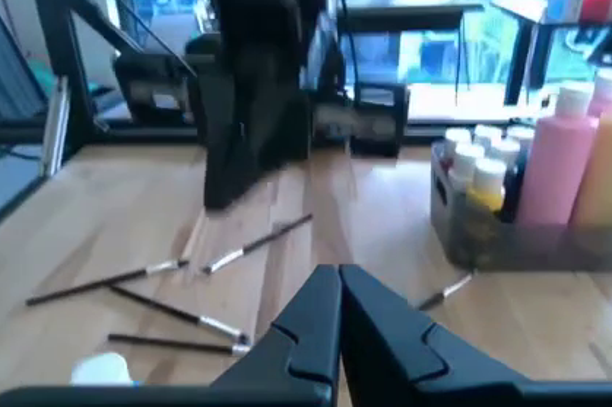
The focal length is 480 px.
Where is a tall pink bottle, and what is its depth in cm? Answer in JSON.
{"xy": [564, 133], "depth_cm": 41.7}
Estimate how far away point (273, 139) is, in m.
0.275
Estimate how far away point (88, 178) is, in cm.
63.9
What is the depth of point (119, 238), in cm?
51.2
